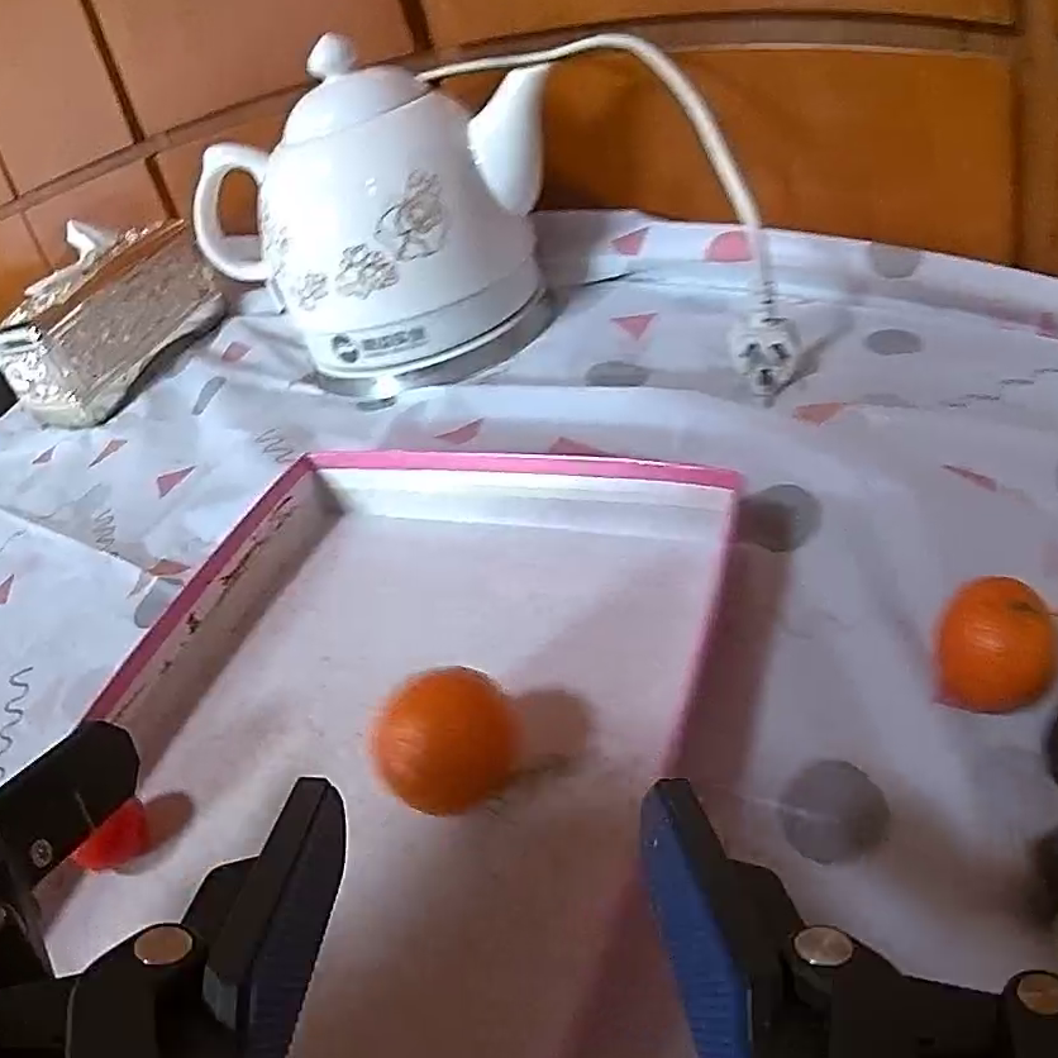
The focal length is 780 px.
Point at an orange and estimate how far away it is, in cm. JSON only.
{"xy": [447, 734], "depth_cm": 19.4}
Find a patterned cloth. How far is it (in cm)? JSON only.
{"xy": [975, 420], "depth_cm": 27.5}
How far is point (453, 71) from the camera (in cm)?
44.3
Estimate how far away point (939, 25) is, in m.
0.27
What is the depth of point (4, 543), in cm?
43.4
